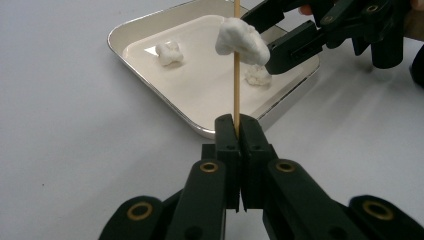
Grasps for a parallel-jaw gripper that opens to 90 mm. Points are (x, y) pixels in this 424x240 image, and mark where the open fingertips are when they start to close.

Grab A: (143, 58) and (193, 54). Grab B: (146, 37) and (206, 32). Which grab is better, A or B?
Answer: A

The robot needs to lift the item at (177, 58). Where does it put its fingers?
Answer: [[145, 62], [192, 56]]

